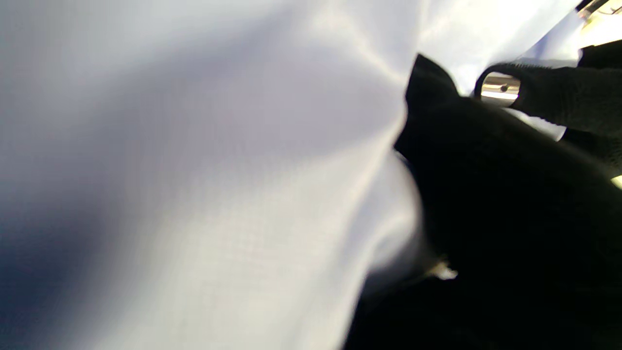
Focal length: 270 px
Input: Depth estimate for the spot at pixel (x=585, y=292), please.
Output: approx. 4.7 cm
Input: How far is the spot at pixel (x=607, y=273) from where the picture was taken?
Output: approx. 4.5 cm
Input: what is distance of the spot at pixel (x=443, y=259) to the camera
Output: approx. 6.6 cm
